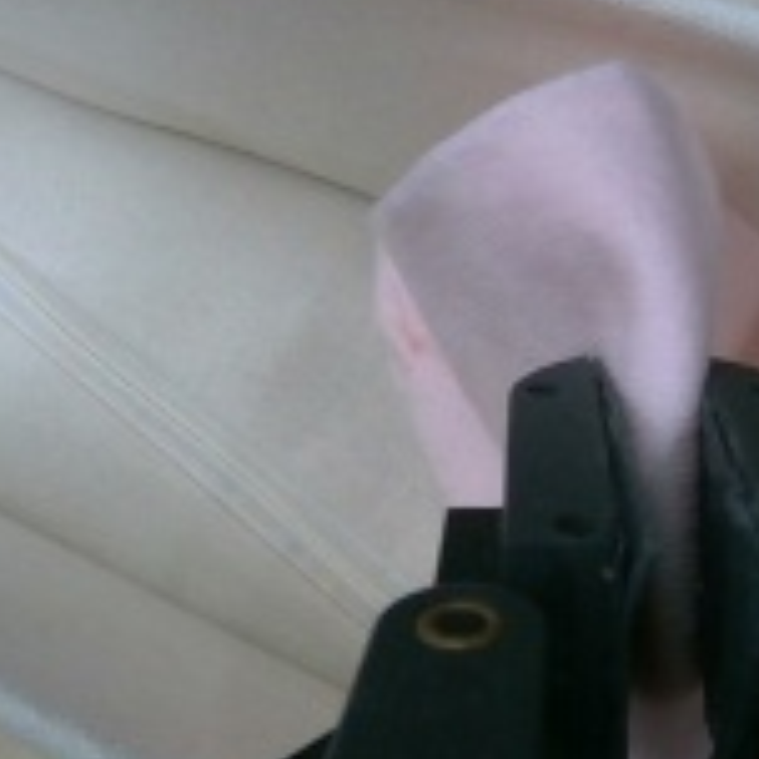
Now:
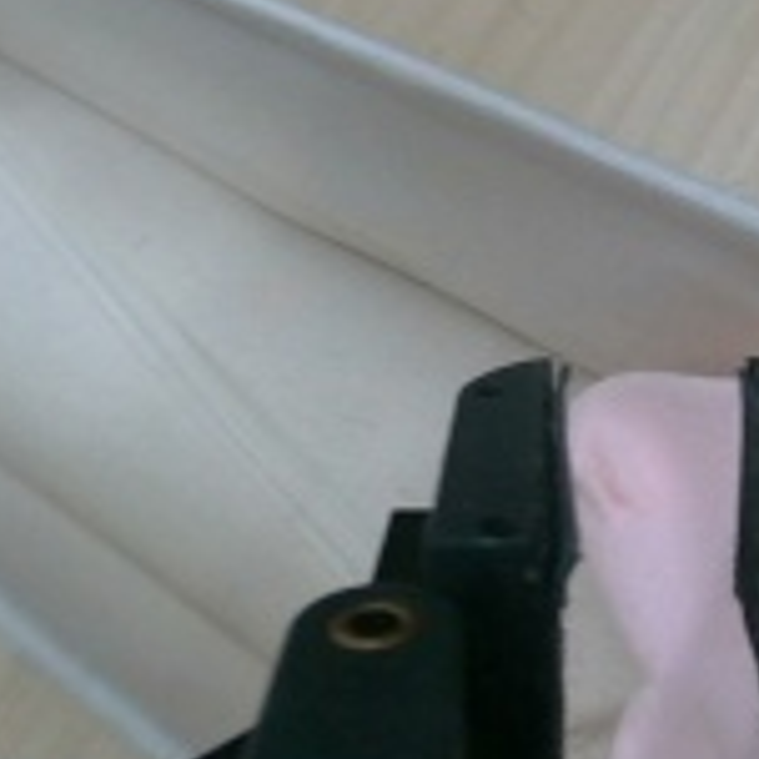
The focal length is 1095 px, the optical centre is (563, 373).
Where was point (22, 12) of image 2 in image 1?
out of view
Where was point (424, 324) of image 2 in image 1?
[253, 195]
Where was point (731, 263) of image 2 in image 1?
[525, 32]
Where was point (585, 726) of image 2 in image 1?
hidden
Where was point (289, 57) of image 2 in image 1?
out of view
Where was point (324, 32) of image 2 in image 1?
out of view
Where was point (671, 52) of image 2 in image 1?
out of view
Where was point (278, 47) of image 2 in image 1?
out of view
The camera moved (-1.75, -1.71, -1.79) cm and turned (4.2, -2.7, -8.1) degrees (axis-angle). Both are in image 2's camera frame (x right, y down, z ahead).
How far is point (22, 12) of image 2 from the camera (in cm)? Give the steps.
Same point in image 1: out of view, so can't triangulate
Estimated depth ≈ 26.3 cm
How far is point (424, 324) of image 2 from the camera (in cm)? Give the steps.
Same point in image 1: (253, 195)
Lens distortion: small
Corrected for the turn = (253, 195) rotated by (-4.2, 2.7, 8.1) degrees = (333, 241)
Disparity in x = 333 - 424 = -91 px
Pixels from centre = 333 - 563 = -230 px
Depth = (focal length * move right - pixels from centre * move ahead) / disparity = (1095 * (-1.75) - (-230) * (-1.79)) / (-91) = (-1916.25 - 411.7) / (-91) = -2327.95 / (-91) = 25.6 cm
